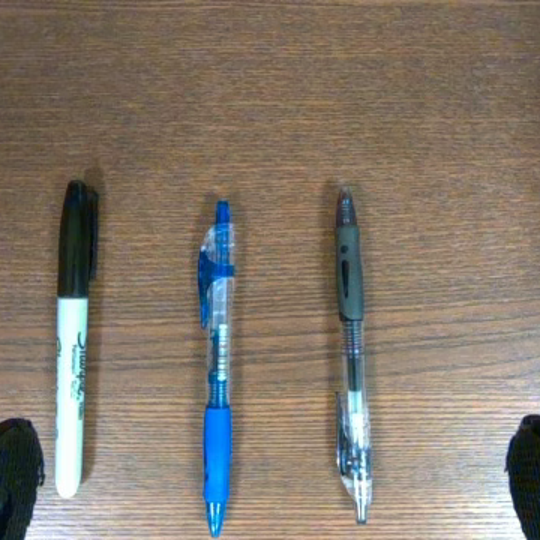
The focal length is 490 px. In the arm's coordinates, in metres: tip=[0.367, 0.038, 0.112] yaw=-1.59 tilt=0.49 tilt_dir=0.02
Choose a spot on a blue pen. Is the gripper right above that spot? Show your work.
Blue pen: pixel (215, 261)
Where the gripper would land: (284, 358)
Error right in the image ~ -0.030 m
Error up in the image ~ 0.041 m
Image right, in the arm's axes = (cos(yaw), sin(yaw)) = (cos(-1.59), sin(-1.59)) = (-0.019, -1.000)
Image up, in the arm's axes = (-sin(yaw), cos(yaw)) = (1.000, -0.019)
Move = error right * image right + error up * image up = -0.030 * (-0.019, -1.000) + 0.041 * (1.000, -0.019) = (0.042, 0.029) m
New position = tip + move = (0.367, 0.038) + (0.042, 0.029) = (0.409, 0.067) m
Length of the move = sqrt(0.042**2 + 0.029**2) = 0.051 m
Lined up (within 0.02 m)? 0.051 >= 0.02, so no
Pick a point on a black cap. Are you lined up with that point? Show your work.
Black cap: pixel (78, 218)
Where the gripper would land: (284, 358)
Error right in the image ~ -0.088 m
Error up in the image ~ 0.059 m
Image right, in the arm's axes = (cos(yaw), sin(yaw)) = (cos(-1.59), sin(-1.59)) = (-0.019, -1.000)
Image up, in the arm's axes = (-sin(yaw), cos(yaw)) = (1.000, -0.019)
Move = error right * image right + error up * image up = -0.088 * (-0.019, -1.000) + 0.059 * (1.000, -0.019) = (0.061, 0.087) m
New position = tip + move = (0.367, 0.038) + (0.061, 0.087) = (0.428, 0.125) m
Length of the move = sqrt(0.061**2 + 0.087**2) = 0.106 m
Lined up (within 0.02 m)? 0.106 >= 0.02, so no
